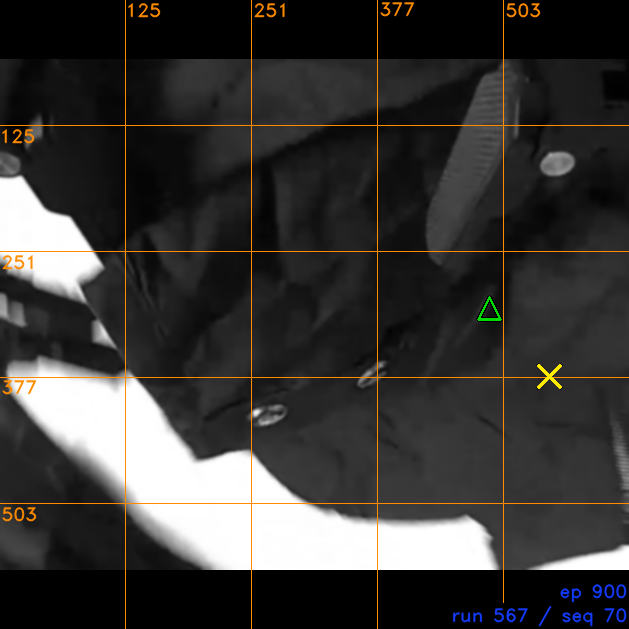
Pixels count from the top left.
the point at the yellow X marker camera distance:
246 millimetres
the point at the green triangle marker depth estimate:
223 millimetres
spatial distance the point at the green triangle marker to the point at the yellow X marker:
63 millimetres
